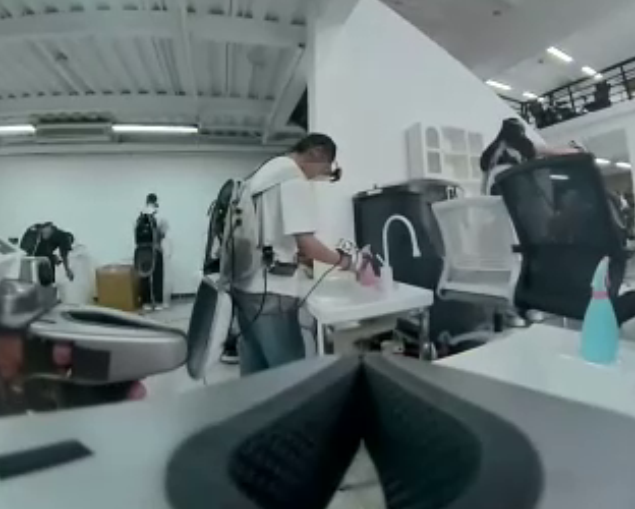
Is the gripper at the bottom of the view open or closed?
It appears closed.
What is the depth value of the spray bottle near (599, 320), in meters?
around 0.470 m
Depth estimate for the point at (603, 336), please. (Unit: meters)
around 0.462 m
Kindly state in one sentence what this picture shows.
The picture shows a person wearing equipment on the back and handling items at a white table in a large white room, with several other people around.
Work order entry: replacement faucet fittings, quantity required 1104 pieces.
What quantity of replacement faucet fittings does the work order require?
The work order requires 1104 pieces.
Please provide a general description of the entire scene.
The photo shows a bright indoor space with white walls, where a person in a white T-shirt and jeans works at a small white table with a curved white faucet. Office chairs and a teal bottle are to the right, and other people are visible in the background. Dark gripper parts appear in the foreground at the bottom of the view.
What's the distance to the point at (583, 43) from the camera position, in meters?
around 3.525 m
